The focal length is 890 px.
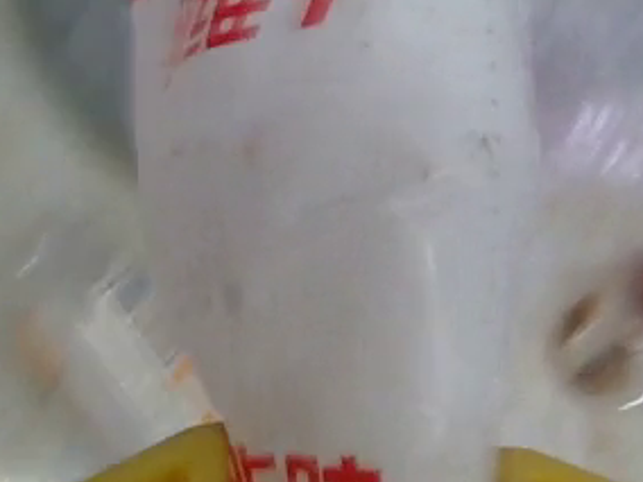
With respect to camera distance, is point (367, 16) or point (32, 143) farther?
point (32, 143)

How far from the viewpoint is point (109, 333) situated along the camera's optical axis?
14.03 inches

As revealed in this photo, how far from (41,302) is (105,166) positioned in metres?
0.068

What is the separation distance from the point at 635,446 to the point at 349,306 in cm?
51.6

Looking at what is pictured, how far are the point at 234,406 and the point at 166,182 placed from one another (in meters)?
0.022

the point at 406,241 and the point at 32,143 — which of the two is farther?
the point at 32,143

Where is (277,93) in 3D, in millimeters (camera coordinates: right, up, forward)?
(-4, 13, 77)

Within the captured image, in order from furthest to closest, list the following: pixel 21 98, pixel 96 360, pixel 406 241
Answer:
pixel 21 98
pixel 96 360
pixel 406 241

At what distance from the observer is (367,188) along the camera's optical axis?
73 mm

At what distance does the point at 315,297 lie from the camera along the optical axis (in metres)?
0.075

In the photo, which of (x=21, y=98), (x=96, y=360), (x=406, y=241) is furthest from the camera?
(x=21, y=98)

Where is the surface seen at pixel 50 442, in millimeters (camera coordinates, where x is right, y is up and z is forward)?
(-116, -86, 396)

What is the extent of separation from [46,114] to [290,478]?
361 mm

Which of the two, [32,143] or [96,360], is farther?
[32,143]

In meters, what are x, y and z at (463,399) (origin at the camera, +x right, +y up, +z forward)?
(0.011, -0.013, 0.073)

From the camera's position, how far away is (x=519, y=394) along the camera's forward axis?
0.506 m

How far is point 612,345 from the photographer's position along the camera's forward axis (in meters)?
0.538

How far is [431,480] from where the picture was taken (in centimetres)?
7.2

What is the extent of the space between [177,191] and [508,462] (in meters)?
0.041

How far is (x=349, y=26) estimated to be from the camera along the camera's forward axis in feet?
0.244

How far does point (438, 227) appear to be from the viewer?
72 millimetres

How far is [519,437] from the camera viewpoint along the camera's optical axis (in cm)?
50.3
